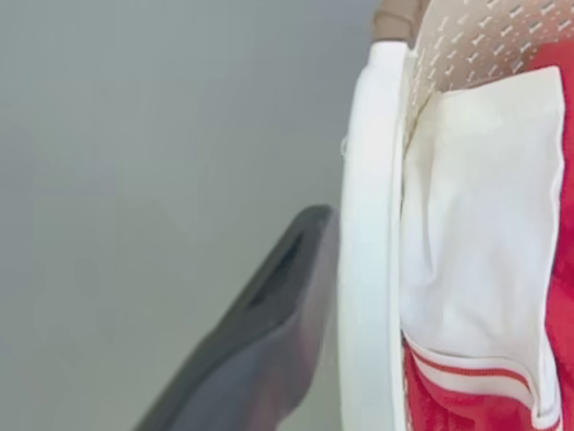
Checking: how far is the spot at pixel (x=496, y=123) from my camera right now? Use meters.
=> 0.173
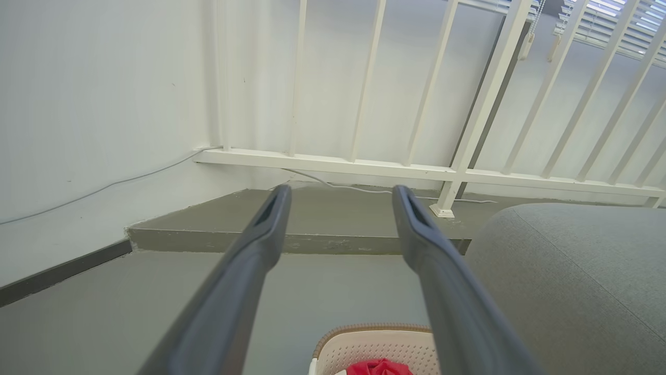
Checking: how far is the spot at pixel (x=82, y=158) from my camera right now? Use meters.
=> 0.523
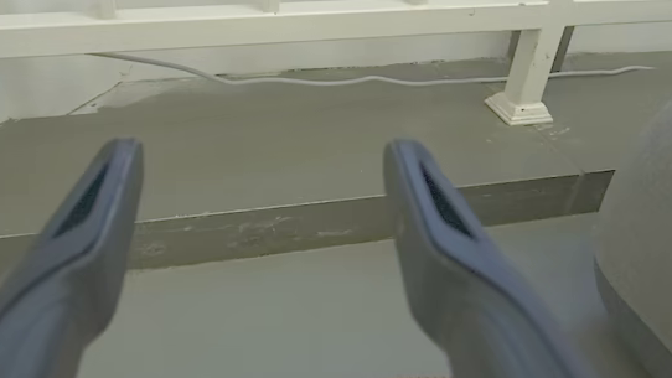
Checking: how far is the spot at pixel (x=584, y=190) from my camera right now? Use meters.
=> 0.854
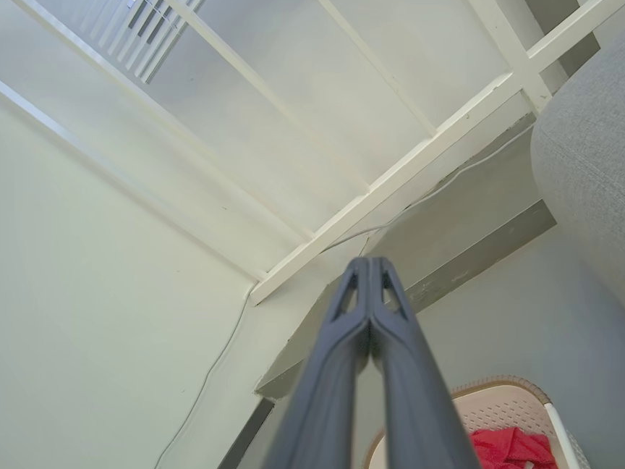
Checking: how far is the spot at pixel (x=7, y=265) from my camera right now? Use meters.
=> 0.811
